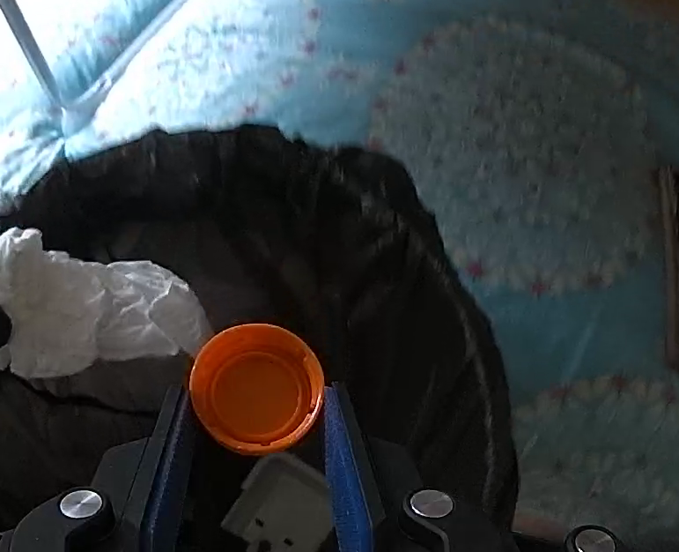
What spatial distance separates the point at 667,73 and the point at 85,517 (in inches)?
19.34

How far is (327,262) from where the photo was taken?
0.200 m

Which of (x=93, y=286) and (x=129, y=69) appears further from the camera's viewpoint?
(x=129, y=69)

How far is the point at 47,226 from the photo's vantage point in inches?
7.99

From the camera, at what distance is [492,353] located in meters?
0.151

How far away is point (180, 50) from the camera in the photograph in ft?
1.500

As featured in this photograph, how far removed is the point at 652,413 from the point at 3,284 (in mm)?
332

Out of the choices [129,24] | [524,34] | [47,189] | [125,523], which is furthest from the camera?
[129,24]

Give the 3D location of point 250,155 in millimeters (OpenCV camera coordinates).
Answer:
(-31, -43, 189)

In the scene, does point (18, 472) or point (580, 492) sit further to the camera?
point (580, 492)

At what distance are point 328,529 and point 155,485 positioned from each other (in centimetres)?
21.2

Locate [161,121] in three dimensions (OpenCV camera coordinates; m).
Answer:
(-0.146, -0.130, 0.421)

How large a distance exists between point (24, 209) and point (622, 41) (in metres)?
0.463

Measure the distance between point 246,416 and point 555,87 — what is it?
36.6cm

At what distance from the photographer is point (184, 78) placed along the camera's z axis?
17.20 inches

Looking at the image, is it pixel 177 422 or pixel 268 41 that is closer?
pixel 177 422

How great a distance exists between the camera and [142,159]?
19.5 cm

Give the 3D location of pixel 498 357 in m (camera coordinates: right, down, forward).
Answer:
(0.047, 0.024, 0.153)

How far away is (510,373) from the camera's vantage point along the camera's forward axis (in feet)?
0.983

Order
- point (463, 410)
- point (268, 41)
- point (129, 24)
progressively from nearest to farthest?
point (463, 410), point (268, 41), point (129, 24)

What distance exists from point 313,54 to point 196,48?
0.117 metres

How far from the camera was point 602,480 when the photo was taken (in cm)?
27.3

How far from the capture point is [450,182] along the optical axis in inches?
13.81
